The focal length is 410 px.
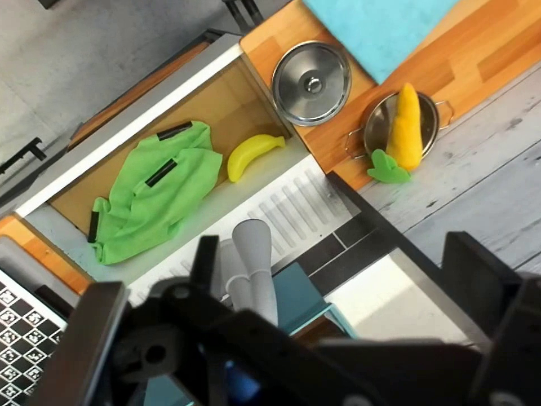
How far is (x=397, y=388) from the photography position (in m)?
0.082

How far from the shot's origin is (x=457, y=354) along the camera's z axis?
0.092m

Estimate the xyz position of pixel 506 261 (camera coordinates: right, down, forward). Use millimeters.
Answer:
(202, 51, 359)

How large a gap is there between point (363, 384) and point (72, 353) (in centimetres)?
6.1

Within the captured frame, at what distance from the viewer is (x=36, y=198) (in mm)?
486

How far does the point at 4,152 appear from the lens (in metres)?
0.997

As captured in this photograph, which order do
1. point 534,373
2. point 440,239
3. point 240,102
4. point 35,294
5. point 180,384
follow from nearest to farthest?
point 534,373 < point 180,384 < point 440,239 < point 35,294 < point 240,102

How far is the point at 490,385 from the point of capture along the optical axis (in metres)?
0.073

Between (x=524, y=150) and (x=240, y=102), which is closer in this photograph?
(x=524, y=150)

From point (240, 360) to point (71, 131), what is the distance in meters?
1.058

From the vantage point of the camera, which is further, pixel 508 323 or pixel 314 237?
pixel 314 237

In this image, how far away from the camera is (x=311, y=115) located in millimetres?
470

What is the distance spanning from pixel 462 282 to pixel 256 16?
0.493 metres

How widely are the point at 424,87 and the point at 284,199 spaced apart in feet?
0.708

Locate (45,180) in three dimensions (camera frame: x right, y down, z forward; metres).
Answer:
(-0.280, -0.028, 0.511)

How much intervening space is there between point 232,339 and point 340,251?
18.04 inches

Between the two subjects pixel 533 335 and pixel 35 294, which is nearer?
pixel 533 335

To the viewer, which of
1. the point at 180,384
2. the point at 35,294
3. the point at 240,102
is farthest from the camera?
the point at 240,102

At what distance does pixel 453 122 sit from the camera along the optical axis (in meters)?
0.529

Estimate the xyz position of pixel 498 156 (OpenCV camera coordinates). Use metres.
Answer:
(0.249, -0.051, 0.456)

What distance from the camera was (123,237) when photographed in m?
0.585

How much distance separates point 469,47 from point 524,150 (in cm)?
14.1

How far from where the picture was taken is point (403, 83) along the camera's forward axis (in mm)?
488
